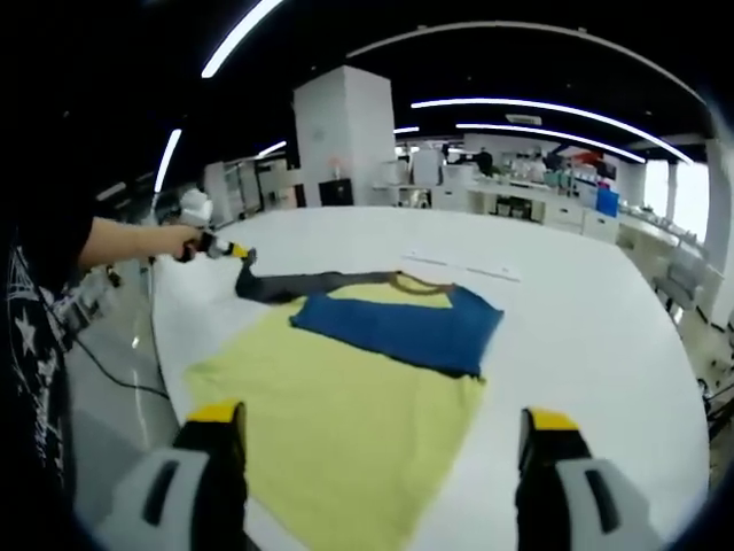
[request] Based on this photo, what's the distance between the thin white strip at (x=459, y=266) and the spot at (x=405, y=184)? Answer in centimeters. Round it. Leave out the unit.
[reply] 241
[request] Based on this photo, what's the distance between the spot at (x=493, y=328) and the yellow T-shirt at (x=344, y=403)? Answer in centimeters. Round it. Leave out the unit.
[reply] 23
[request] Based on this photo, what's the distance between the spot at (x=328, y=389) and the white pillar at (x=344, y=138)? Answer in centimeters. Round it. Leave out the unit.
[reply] 322
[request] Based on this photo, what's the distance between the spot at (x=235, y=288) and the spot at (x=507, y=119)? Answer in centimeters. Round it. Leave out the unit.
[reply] 668
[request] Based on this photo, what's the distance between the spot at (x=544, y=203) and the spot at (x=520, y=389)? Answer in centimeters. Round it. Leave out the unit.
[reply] 231
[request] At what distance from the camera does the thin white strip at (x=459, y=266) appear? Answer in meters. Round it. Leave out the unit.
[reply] 0.52
